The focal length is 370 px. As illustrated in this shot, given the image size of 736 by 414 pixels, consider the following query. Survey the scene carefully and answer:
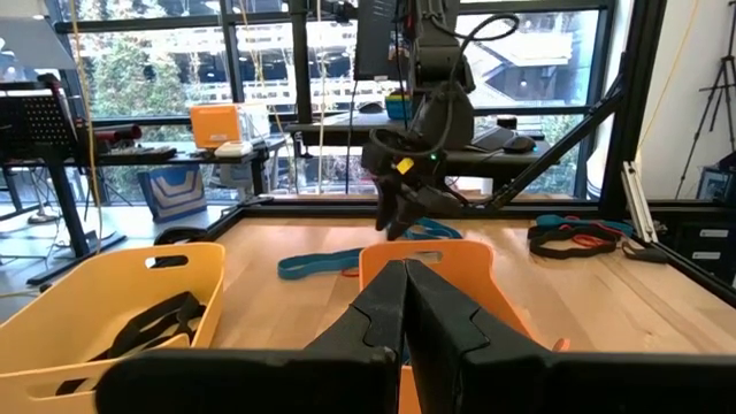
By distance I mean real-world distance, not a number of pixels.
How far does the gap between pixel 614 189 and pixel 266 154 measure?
6.396ft

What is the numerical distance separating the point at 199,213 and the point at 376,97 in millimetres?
2542

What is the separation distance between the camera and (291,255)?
1.885ft

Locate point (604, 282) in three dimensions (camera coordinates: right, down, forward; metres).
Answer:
(0.298, 0.092, 0.472)

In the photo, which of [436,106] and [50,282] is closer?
[436,106]

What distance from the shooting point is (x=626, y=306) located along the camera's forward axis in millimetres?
420

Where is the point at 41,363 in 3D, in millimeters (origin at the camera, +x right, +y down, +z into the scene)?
(-271, 126, 303)

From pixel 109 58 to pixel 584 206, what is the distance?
394.3 centimetres

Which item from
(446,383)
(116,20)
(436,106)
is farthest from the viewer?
(116,20)

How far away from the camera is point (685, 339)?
36.4 centimetres

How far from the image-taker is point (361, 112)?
1.283 metres

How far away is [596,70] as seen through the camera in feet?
10.402

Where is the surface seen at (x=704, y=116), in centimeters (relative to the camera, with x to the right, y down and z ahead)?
(266.9, -75.3, 295.3)

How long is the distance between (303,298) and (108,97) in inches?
151.96

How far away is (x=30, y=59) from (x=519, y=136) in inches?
132.47

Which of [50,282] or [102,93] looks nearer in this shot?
[50,282]

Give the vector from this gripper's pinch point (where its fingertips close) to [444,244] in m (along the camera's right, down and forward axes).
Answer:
(0.071, 0.018, 0.305)

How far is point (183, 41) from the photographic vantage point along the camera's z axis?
3.182m

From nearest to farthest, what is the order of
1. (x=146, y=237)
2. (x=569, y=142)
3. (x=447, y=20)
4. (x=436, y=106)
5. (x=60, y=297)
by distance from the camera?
(x=60, y=297)
(x=436, y=106)
(x=447, y=20)
(x=569, y=142)
(x=146, y=237)

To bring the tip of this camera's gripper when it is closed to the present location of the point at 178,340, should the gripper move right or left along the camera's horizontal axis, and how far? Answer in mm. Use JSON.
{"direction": "left", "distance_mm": 150}

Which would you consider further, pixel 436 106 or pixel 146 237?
pixel 146 237

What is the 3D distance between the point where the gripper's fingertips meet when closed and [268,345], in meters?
0.309

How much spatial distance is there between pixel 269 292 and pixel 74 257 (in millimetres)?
2646

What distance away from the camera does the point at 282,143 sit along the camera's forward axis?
249.3 centimetres

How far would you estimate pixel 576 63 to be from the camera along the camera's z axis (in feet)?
10.443

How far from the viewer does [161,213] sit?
3.135 m

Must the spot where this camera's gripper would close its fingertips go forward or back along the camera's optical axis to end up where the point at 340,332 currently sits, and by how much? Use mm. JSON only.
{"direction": "back", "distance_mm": 47}
